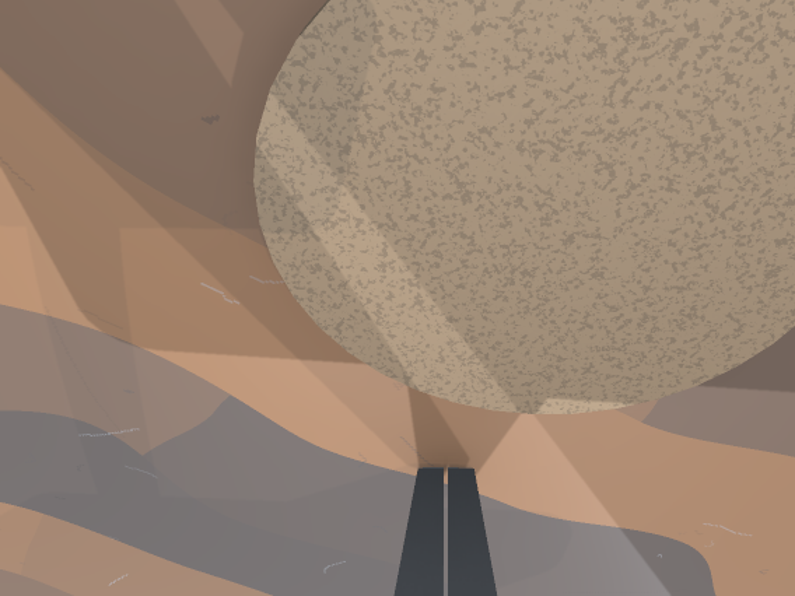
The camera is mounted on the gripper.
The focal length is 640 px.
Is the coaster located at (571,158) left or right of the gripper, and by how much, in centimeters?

Close to 1.8 centimeters to the right.

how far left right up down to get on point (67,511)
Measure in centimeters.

It needs 10.4 centimeters to the left and 2.8 centimeters down.

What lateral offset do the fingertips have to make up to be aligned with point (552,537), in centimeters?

My estimate is 2.8 centimeters to the right.

